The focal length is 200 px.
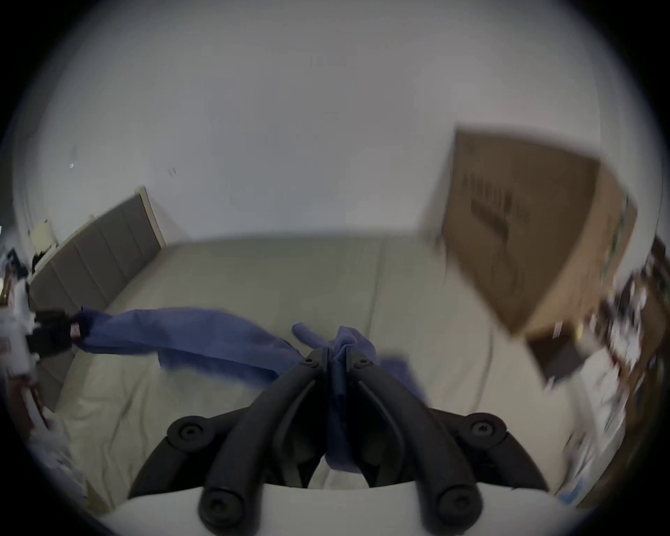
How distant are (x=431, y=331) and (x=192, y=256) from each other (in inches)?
37.14

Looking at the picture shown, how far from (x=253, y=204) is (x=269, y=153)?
23.8cm

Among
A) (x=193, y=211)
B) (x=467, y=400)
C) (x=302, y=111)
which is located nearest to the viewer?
(x=467, y=400)

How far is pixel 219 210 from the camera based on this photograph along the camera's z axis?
0.805 meters

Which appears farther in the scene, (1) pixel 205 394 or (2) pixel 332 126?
(2) pixel 332 126

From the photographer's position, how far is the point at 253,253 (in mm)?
711

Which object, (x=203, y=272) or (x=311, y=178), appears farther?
(x=311, y=178)

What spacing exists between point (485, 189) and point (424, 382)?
0.575 meters

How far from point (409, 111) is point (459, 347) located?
0.764 metres

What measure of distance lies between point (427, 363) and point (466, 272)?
0.377 metres

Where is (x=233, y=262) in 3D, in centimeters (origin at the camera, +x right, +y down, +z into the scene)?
(-37.2, -2.3, 67.4)

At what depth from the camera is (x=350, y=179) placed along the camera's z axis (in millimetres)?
722

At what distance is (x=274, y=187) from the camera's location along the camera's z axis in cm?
74.8

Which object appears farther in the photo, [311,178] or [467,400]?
[311,178]

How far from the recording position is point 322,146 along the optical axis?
647 mm

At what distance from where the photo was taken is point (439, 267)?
23.12 inches

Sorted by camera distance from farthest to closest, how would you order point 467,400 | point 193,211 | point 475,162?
point 193,211, point 475,162, point 467,400

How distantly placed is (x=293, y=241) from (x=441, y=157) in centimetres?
68.5

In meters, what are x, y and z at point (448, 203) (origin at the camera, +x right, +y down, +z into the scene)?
(0.492, -0.281, 0.737)

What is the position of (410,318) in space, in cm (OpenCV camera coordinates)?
(17.9, 11.8, 43.5)

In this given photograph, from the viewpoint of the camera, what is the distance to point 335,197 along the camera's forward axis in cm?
77.1

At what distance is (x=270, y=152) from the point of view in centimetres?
66.1

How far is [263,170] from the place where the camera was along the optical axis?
70.5cm
